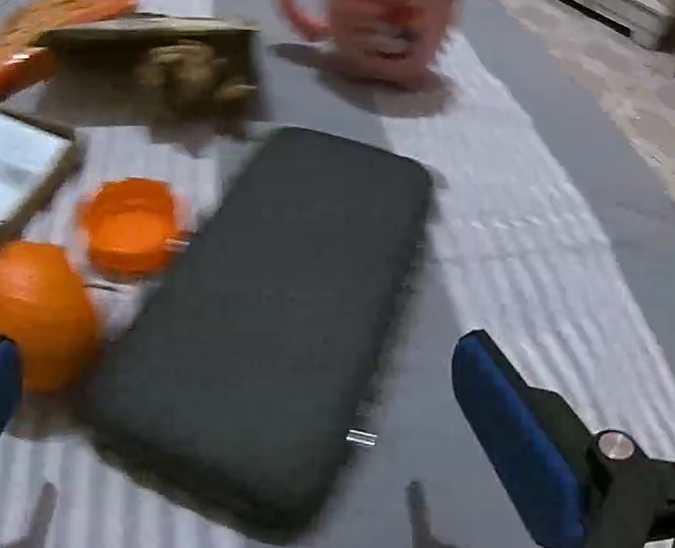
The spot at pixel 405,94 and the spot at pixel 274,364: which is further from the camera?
the spot at pixel 405,94
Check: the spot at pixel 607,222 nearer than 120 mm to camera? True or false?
false
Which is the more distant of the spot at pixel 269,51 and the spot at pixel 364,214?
the spot at pixel 269,51
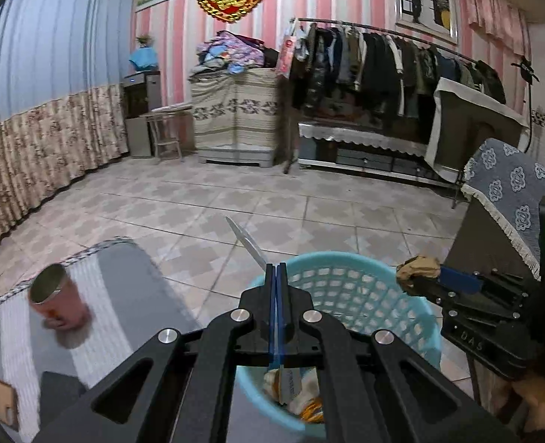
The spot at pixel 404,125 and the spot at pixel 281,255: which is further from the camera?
the spot at pixel 404,125
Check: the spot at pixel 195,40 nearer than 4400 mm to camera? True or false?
true
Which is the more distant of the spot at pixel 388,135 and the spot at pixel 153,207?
the spot at pixel 388,135
